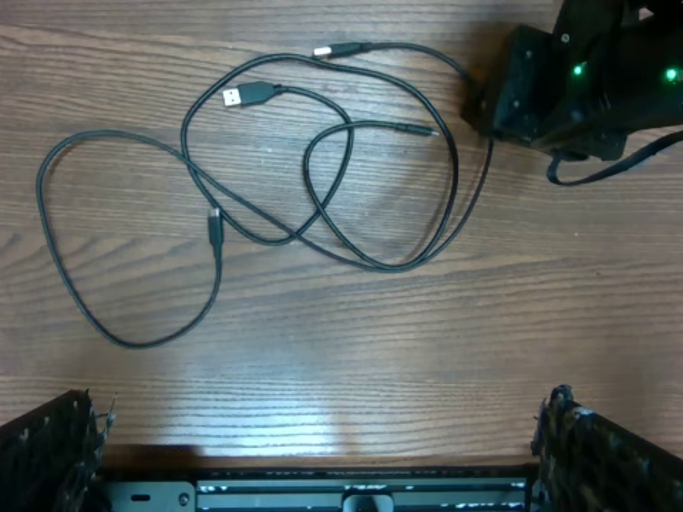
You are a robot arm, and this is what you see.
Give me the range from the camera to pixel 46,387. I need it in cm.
38.4

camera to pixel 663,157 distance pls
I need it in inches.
17.0

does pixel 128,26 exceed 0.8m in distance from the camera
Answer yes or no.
no

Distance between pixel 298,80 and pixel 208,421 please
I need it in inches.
12.0

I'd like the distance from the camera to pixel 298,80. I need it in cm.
38.0

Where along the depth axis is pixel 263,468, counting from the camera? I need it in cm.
41.9

